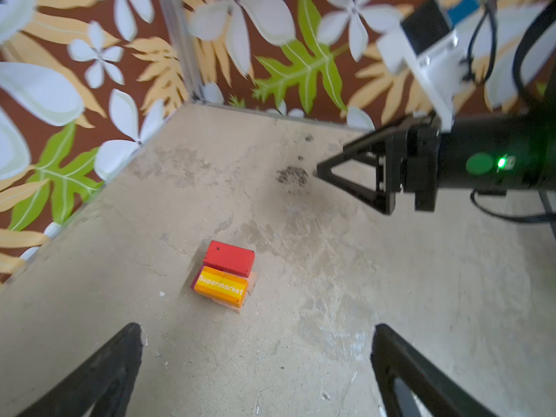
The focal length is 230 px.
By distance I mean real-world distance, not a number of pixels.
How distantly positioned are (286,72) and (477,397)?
0.58m

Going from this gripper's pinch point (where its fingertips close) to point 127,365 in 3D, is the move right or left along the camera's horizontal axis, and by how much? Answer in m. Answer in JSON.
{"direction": "left", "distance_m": 0.045}

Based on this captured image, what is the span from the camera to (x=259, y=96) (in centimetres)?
60.9

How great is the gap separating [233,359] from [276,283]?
96 mm

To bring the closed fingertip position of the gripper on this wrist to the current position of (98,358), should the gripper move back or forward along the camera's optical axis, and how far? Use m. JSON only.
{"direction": "back", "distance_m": 0.026}

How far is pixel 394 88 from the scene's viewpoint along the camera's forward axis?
494mm

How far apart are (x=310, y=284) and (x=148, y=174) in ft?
1.17

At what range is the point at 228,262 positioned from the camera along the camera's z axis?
0.28m

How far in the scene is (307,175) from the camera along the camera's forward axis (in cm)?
42.8

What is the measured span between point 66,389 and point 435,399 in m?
0.10

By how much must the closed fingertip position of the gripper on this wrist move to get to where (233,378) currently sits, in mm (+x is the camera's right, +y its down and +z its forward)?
(-40, 124, 160)

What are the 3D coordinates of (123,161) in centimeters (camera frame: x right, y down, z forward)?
(-34.1, -9.7, 48.5)

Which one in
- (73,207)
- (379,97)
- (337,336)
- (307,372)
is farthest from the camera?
(379,97)

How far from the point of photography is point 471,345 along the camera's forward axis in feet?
0.92

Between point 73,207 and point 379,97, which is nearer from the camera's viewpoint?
point 73,207

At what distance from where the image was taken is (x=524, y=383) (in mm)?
262

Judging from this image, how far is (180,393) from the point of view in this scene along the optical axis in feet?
0.81

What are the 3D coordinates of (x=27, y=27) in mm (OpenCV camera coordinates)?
(-350, -237, 291)

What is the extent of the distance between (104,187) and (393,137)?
48.2 cm

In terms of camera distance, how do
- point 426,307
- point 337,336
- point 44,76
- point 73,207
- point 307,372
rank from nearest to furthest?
point 307,372 < point 337,336 < point 426,307 < point 44,76 < point 73,207

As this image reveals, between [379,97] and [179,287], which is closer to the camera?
[179,287]

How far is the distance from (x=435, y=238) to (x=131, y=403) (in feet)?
1.39

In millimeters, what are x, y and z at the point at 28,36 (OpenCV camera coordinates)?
(-352, -227, 295)

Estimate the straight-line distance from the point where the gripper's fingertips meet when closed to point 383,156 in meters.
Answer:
0.17

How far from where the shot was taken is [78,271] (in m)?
0.32

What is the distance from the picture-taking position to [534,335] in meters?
0.29

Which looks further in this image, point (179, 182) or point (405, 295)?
point (179, 182)
